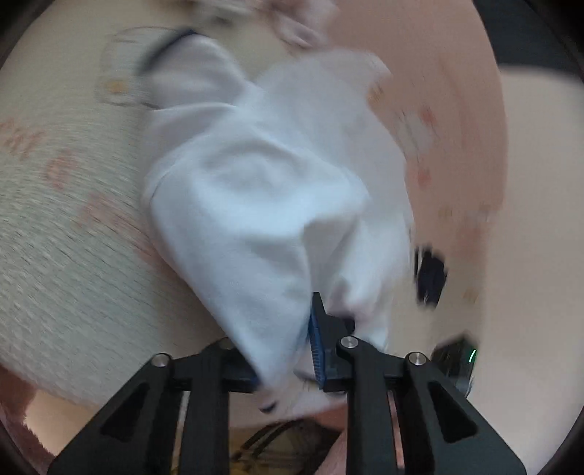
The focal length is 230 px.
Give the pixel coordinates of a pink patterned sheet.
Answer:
[456,128]

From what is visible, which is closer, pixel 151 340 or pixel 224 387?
pixel 224 387

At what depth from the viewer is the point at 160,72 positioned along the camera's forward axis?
8.7 centimetres

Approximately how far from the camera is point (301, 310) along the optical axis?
0.312 ft

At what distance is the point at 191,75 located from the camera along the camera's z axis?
0.096 meters

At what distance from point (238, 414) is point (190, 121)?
0.179 m

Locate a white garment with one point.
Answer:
(255, 182)

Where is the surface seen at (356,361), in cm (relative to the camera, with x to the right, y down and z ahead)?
(2.3, 4.0, 6.6)

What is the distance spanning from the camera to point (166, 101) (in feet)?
0.314

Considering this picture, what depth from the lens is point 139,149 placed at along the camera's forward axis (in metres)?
0.091

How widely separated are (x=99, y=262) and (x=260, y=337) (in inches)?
3.10

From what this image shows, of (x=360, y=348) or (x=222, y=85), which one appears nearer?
(x=360, y=348)

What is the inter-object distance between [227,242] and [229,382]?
5.1 centimetres

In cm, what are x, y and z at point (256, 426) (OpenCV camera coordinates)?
(-2.4, 13.4, 12.3)

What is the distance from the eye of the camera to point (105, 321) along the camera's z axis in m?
0.072

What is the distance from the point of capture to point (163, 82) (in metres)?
0.090

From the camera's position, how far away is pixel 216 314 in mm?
78

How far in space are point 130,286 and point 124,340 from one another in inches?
1.04
